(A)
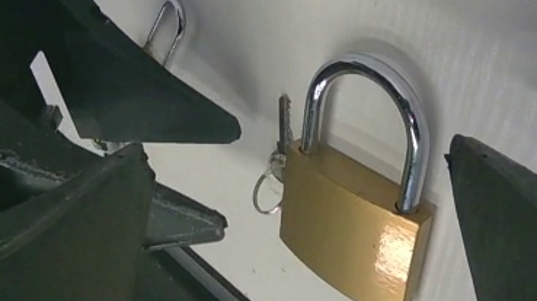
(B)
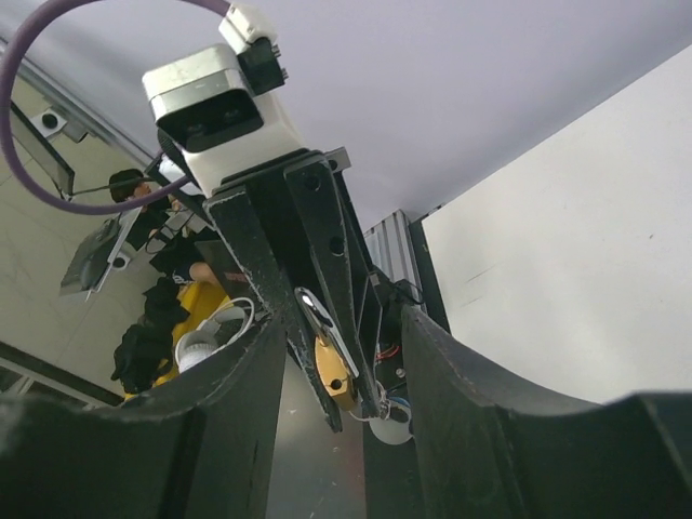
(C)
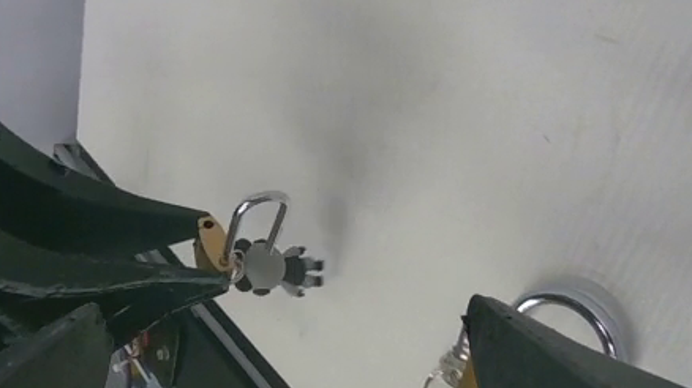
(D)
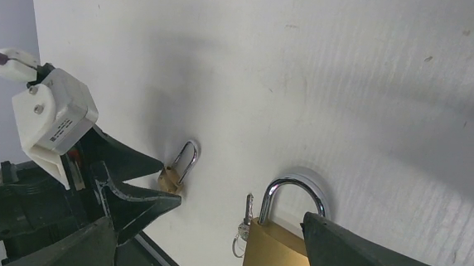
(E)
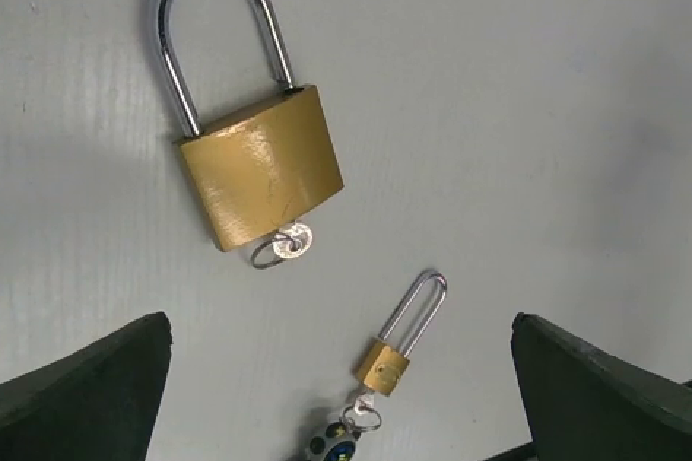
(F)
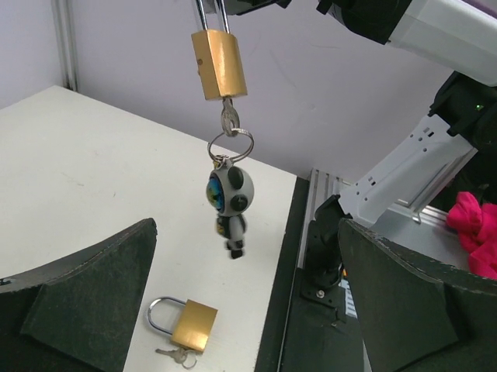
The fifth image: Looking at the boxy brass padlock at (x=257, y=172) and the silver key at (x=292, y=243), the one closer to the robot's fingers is the boxy brass padlock.
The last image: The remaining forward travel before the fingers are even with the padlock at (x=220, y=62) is 4 centimeters.
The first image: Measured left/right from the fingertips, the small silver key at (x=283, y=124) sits 1 centimeter to the left.
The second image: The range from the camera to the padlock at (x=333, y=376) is 19 centimeters.
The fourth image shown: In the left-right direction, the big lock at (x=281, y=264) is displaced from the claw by 5 centimeters to the right.
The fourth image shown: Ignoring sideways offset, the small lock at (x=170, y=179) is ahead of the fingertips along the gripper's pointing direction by 14 centimeters.
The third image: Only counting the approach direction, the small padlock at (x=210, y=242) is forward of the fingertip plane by 10 centimeters.
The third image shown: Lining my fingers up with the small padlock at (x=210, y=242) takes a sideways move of 4 centimeters to the left.
